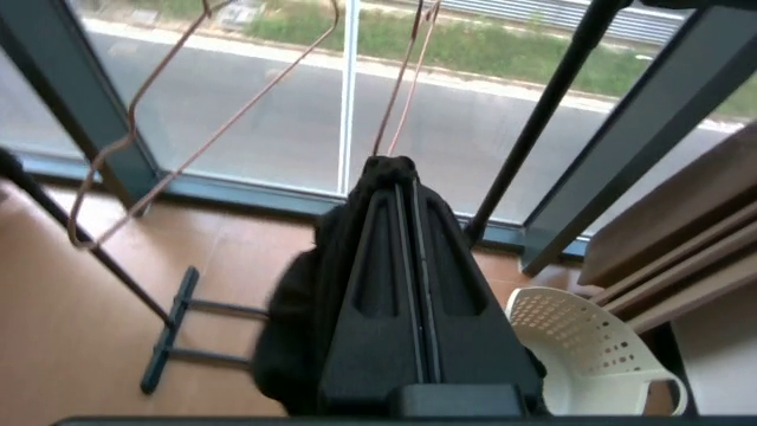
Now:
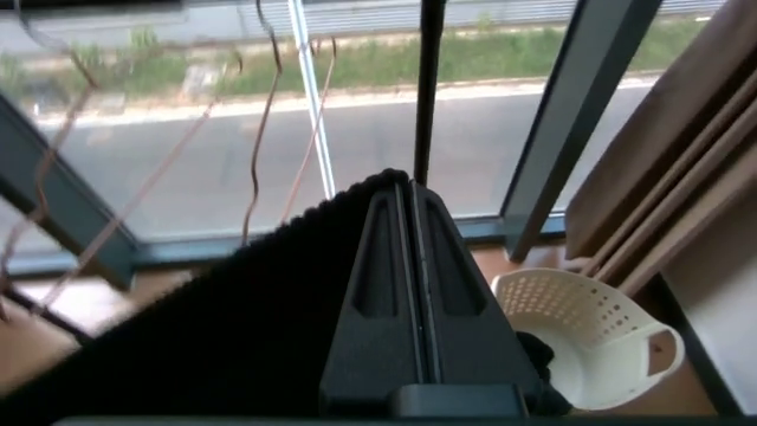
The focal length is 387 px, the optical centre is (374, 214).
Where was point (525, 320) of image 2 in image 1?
[526, 333]
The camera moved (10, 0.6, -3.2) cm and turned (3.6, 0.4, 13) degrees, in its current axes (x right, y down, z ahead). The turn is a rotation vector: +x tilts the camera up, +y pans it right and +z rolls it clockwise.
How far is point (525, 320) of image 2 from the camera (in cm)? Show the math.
Match in image 1: (526, 333)
Lens distortion: small
Without the rotation = (526, 333) rotated by (-3.6, -0.4, -13) degrees = (552, 322)
Shift in x = 552 - 525 = 27 px
Pixels from centre = 552 - 374 = 178 px
Depth = (focal length × move right - pixels from centre × move ahead) / shift = (387 × 10 - 178 × (-3.2)) / 27 = (3870 - (-569.6)) / 27 = 4439.6 / 27 = 164.4 cm
